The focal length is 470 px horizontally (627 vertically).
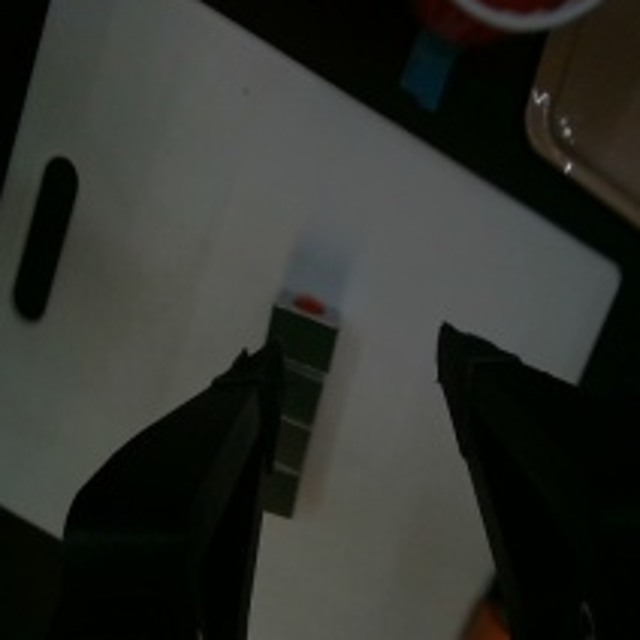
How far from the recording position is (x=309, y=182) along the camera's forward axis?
0.279 m

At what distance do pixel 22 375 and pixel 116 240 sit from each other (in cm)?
9.1

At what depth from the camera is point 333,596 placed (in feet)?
1.023

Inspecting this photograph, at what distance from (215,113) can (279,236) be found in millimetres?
65

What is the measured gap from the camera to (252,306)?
11.40 inches

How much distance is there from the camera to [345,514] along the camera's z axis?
30.4cm

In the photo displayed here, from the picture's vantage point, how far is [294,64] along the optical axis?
271 mm

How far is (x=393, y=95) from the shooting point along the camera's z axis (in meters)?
0.271

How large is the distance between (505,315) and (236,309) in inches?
6.43

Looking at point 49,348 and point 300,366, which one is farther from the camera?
point 49,348

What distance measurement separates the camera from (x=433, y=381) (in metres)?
0.290

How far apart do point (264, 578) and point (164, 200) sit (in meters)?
0.190

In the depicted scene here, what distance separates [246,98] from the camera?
275mm

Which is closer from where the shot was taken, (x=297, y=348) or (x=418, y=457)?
(x=297, y=348)

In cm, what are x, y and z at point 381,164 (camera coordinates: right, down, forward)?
(3.7, -6.8, 27.5)

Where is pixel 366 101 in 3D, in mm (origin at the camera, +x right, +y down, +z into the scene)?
(27, -96, 272)

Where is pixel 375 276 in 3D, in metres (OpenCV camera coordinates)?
(0.034, -0.020, 0.284)

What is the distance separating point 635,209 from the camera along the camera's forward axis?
269 mm

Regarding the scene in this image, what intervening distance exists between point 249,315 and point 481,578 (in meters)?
0.196

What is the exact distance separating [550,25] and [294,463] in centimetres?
19.8
